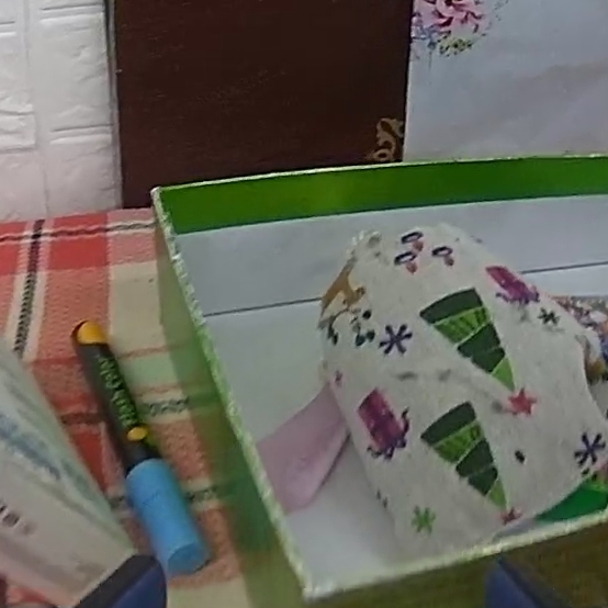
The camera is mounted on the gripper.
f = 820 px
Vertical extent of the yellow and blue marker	0.016 meters.
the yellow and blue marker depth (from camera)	0.272 meters.
